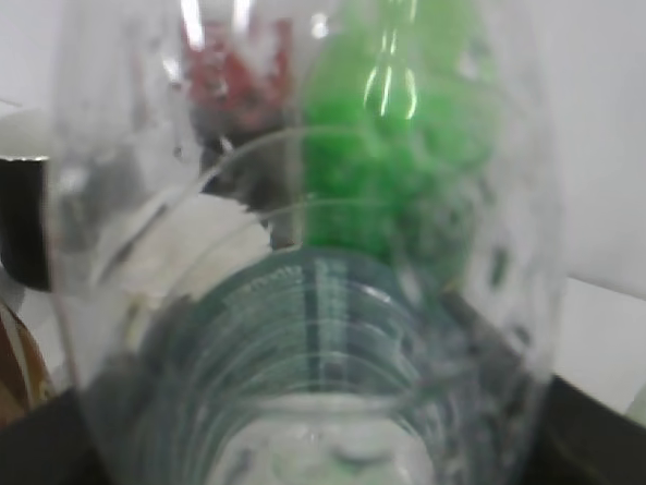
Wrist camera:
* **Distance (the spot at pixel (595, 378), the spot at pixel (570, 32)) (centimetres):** 17
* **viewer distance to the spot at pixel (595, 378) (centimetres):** 25
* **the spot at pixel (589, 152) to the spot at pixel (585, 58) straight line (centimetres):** 5
